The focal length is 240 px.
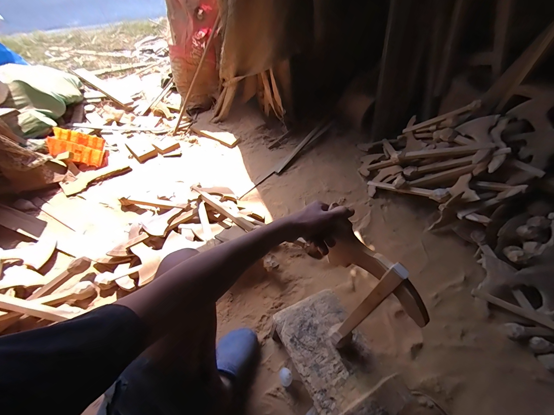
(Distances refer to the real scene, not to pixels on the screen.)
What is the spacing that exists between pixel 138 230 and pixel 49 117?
90.9cm

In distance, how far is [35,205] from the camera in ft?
3.366

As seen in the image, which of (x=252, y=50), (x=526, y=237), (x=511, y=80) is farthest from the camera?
(x=252, y=50)

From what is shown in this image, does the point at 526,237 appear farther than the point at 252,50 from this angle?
No

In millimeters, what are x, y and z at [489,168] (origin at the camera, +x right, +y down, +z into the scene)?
(824, -150, 931)

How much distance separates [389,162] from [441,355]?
2.798ft

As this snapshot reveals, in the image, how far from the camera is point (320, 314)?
27.82 inches

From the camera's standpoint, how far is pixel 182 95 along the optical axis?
5.405ft

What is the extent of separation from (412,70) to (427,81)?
0.100 metres

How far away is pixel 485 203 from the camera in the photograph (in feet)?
3.184

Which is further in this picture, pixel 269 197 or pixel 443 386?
pixel 269 197

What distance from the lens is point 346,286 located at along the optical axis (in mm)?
930

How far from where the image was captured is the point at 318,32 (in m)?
1.199

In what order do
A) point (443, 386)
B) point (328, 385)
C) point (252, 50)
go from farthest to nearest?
1. point (252, 50)
2. point (443, 386)
3. point (328, 385)

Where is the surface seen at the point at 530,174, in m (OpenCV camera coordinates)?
(0.938, -0.121, 0.891)

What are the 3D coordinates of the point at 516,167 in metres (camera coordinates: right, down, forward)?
(0.915, -0.152, 0.918)

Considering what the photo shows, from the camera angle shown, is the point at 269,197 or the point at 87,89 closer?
the point at 269,197

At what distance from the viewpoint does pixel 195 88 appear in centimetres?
147.4

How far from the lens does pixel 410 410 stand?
27.89 inches

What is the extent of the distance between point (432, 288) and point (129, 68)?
265.8 centimetres

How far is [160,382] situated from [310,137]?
4.530 ft

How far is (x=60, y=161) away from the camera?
1.086m

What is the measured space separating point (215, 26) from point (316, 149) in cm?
89.0
